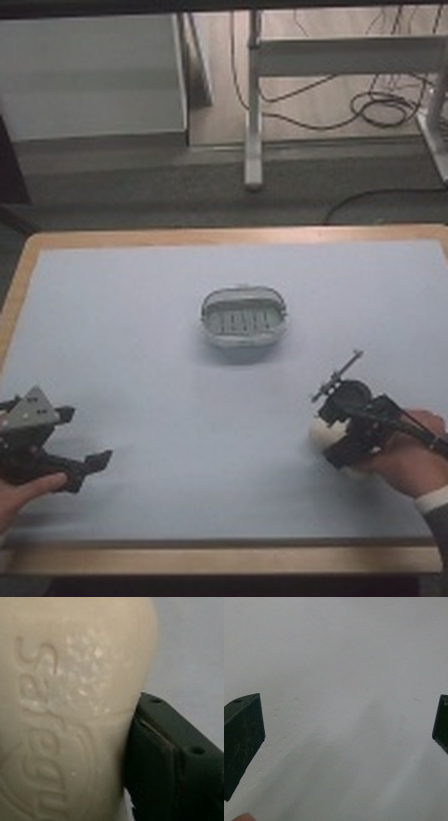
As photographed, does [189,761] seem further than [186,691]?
No

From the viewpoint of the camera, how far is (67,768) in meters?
0.08

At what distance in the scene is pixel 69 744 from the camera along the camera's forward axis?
7.7 cm

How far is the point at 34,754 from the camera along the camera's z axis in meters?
0.08

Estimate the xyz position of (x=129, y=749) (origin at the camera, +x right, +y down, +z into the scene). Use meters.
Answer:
(0.003, 0.009, 0.091)

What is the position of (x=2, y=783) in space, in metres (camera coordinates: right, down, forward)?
(-0.022, 0.015, 0.077)

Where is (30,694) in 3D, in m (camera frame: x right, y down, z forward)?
(-0.016, -0.003, 0.073)

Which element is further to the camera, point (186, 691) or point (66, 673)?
point (186, 691)

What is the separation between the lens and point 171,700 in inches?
5.09

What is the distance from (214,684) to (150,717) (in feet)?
0.17

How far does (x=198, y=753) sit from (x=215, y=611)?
67 millimetres

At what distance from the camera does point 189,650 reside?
0.13m

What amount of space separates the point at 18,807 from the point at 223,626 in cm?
8.9

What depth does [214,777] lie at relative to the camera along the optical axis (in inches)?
3.02

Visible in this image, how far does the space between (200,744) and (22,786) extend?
3.5 cm

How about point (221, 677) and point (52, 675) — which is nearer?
point (52, 675)

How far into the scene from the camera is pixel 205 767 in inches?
2.98

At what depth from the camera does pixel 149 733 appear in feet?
0.28

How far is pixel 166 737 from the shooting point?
0.08 meters
